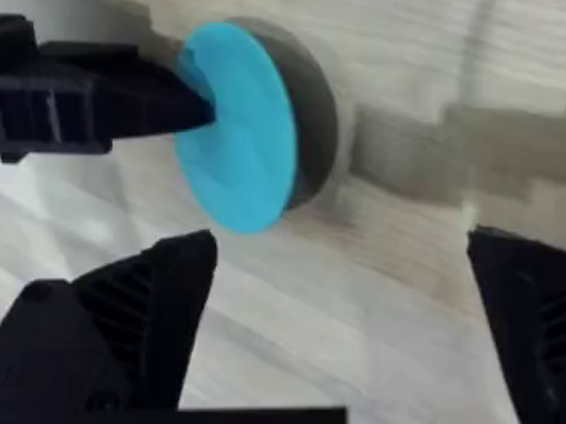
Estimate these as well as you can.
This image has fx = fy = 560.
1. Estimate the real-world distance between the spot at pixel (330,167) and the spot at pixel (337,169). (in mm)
4
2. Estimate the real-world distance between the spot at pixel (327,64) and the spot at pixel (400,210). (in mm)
85
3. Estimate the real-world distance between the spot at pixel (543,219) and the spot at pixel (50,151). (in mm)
241
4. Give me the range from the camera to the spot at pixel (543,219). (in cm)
24.9
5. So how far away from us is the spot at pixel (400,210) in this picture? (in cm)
29.1
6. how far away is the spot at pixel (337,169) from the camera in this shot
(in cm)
30.4
